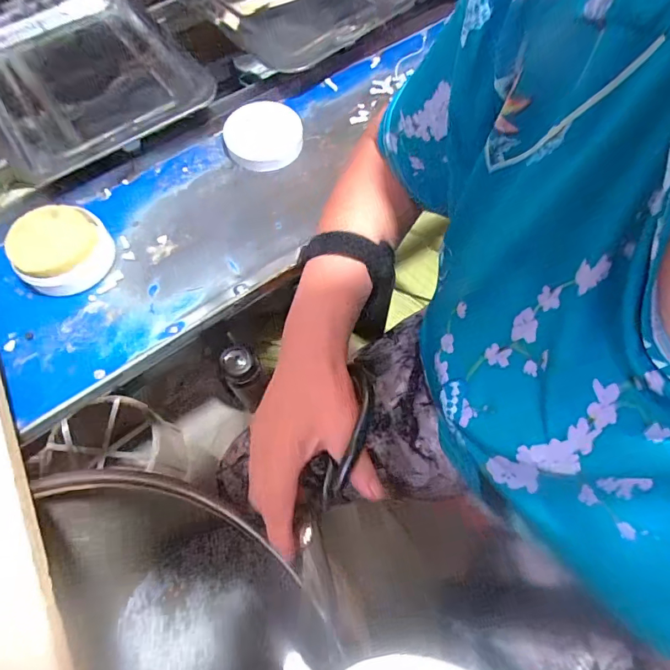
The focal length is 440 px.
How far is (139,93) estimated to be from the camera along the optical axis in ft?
2.836

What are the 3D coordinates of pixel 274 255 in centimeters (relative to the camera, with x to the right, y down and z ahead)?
(-7.1, -9.3, 51.6)

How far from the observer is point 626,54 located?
163mm

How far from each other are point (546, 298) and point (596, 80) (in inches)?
3.70

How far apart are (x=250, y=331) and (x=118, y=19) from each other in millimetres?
617

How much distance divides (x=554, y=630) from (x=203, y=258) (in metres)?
0.500

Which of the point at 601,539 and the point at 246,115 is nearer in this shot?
the point at 601,539

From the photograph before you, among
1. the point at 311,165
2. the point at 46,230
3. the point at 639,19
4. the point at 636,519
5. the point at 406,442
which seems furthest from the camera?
the point at 311,165

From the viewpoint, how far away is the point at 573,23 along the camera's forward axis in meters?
0.177

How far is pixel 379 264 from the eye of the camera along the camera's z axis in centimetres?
34.2

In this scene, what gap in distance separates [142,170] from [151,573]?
0.736 meters

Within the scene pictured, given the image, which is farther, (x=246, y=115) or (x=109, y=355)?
(x=246, y=115)

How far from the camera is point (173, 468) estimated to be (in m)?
0.961

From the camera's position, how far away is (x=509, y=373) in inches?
9.58

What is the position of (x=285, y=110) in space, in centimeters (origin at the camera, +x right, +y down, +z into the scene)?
(-7.1, -32.1, 62.5)

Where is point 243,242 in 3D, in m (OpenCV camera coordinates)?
(-0.112, -0.113, 0.531)

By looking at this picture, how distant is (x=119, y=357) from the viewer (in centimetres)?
46.4

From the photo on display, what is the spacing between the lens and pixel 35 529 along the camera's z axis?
0.355 m

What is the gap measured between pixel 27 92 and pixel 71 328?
607mm

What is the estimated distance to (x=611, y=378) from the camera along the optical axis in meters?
0.207

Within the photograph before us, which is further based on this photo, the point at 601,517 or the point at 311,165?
the point at 311,165

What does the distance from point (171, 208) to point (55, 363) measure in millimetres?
233

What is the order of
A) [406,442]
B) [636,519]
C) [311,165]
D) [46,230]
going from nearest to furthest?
[636,519] → [406,442] → [46,230] → [311,165]
